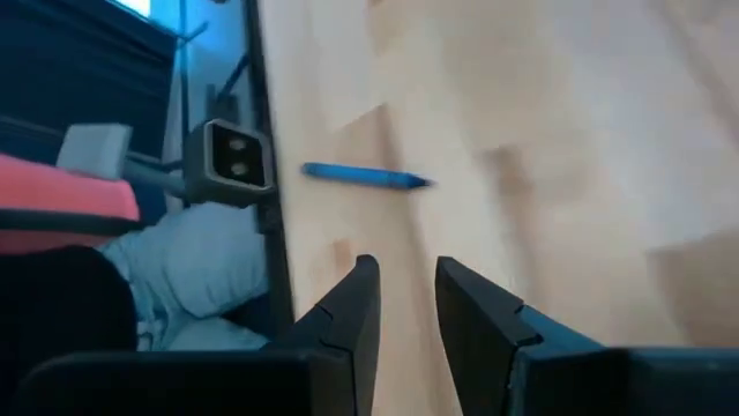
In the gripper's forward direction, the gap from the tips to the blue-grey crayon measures 113 millimetres.
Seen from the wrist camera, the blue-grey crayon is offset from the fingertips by 14 millimetres to the left.
